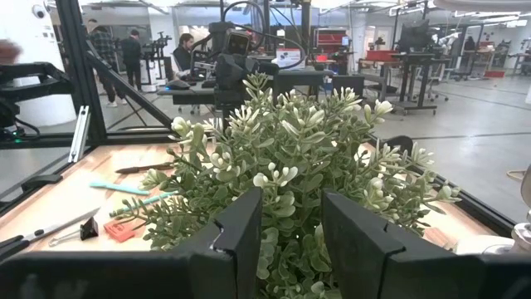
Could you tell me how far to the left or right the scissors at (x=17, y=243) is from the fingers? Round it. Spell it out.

Left thirty-three centimetres

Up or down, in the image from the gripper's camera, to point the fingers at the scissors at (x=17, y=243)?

Down

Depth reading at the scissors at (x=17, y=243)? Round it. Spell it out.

Thirty-four centimetres

